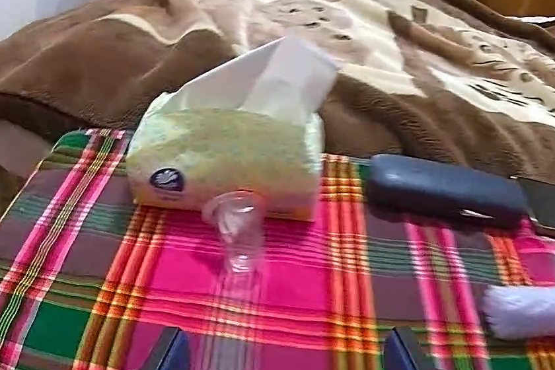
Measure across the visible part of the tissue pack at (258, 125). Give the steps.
Physical size ≈ 13.1 cm
Endpoints: (145, 113), (322, 132)
Apparent size = √((322 − 145)² + (132 − 113)²) = 178 px
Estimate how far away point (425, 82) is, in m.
0.56
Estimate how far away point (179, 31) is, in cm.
59.2
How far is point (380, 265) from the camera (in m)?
0.27
